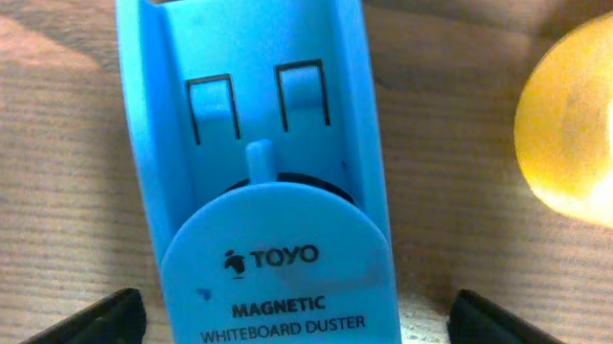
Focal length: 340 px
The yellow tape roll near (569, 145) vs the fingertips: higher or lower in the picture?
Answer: Higher
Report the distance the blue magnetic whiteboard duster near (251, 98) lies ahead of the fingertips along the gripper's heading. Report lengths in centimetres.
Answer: 1.3 cm
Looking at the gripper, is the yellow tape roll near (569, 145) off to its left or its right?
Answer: Right
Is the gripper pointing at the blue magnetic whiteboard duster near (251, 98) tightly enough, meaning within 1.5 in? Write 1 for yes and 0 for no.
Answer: 0
